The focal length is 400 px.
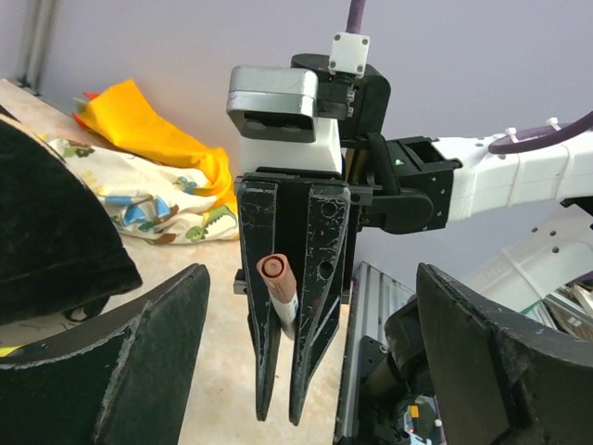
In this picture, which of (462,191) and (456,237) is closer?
(462,191)

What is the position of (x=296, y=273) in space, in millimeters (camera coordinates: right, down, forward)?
(0, 30, 231)

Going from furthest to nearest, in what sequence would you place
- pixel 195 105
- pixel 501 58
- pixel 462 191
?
1. pixel 195 105
2. pixel 501 58
3. pixel 462 191

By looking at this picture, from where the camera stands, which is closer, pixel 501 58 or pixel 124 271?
pixel 124 271

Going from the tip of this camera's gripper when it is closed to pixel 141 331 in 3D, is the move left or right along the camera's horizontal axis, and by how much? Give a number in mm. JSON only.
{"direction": "left", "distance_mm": 41}

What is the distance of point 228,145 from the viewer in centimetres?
75.7

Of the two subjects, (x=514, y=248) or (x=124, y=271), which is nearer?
(x=124, y=271)

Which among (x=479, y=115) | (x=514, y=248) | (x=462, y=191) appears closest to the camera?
(x=462, y=191)

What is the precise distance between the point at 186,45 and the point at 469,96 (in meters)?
0.481

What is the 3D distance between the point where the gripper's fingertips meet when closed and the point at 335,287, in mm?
102

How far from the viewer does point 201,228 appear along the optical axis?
1.911 feet

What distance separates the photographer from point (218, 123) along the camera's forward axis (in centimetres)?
74.4

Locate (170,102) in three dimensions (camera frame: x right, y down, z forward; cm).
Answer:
(-23.1, -22.2, 74.7)

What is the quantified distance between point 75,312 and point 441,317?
390 mm

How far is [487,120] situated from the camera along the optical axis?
0.631 m

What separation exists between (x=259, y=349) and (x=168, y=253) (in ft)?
1.252

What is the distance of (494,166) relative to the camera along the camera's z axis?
0.314 metres

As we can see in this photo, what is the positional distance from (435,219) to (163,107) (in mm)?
600

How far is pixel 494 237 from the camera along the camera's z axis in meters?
0.724

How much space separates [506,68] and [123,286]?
60.4 centimetres

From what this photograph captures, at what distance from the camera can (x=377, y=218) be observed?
0.313 meters

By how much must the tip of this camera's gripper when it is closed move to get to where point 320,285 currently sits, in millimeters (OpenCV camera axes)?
(7, 14, 66)

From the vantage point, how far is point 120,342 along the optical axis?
8.2 cm

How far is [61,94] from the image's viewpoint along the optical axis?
787mm

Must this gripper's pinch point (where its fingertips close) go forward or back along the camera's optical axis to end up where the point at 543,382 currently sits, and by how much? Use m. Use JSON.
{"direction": "back", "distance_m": 0.085}

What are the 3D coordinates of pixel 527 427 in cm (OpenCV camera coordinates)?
(4.1, 3.7, 6.9)

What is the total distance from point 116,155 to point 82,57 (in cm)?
33.2
